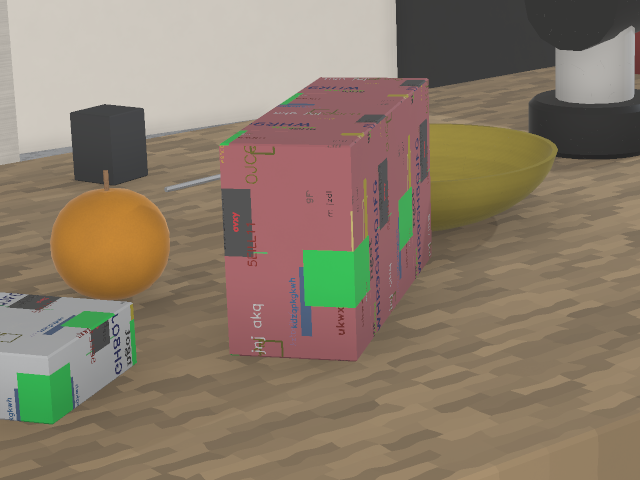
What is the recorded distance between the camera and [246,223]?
2.433ft

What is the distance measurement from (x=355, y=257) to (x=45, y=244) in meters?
0.284

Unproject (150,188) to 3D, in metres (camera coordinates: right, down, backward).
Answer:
(-0.109, -0.033, -1.092)

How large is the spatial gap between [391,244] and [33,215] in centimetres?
30.7

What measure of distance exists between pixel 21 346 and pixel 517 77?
2.757ft

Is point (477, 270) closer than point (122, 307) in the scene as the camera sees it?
No

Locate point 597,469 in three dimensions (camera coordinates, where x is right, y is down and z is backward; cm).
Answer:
(10.8, 9.0, -66.1)

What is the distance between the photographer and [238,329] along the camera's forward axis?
75.6cm

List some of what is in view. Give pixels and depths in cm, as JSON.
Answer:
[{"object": "block", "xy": [109, 144], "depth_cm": 109.6}, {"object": "box", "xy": [326, 216], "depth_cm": 73.1}]

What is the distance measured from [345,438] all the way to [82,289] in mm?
224

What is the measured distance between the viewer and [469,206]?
922 mm

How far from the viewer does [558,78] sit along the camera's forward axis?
115.0cm

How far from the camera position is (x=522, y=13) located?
432.3 cm

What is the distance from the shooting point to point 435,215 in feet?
3.030

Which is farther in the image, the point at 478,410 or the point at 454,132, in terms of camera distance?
the point at 454,132

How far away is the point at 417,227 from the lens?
2.845 ft

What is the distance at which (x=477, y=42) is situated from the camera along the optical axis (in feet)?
14.782

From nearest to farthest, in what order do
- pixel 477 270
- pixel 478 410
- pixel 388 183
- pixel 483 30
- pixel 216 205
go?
pixel 478 410 < pixel 388 183 < pixel 477 270 < pixel 216 205 < pixel 483 30
